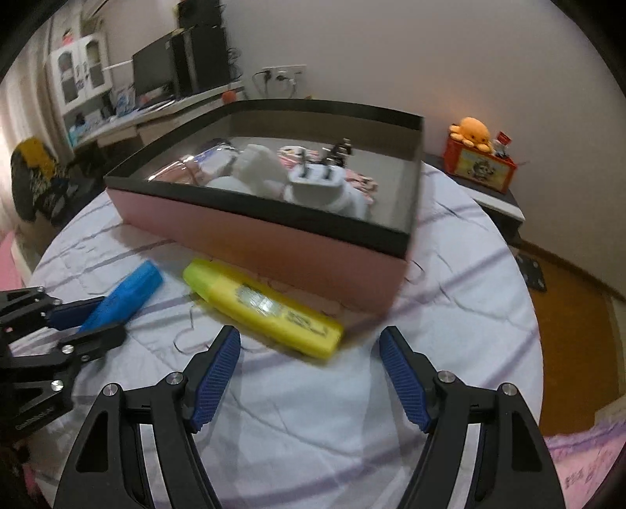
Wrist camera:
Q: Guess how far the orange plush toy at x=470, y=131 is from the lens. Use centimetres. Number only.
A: 70.0
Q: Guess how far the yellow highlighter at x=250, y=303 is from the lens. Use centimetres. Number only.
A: 12.2
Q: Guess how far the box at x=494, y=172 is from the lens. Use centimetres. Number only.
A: 75.4
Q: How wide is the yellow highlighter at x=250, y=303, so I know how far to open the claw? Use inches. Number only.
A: 0.9
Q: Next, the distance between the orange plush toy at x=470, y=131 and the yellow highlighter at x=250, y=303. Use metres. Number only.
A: 1.069
